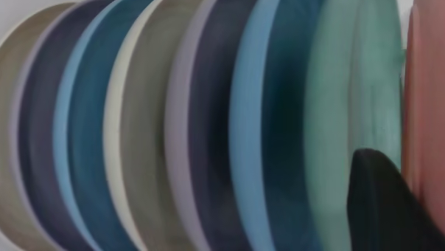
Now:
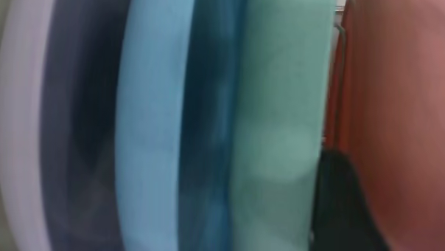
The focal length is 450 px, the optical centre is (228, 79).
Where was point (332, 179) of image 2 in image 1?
on the gripper
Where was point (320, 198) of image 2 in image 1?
on the gripper
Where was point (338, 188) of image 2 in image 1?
on the gripper
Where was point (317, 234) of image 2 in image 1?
on the gripper
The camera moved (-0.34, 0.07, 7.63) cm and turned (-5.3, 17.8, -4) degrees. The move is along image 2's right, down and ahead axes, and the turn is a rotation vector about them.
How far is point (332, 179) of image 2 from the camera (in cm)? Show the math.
Same point in image 1: it moves with the camera, so can't triangulate
Depth: about 10.6 cm
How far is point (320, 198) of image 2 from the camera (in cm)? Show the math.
Same point in image 1: it moves with the camera, so can't triangulate
Depth: about 10.2 cm
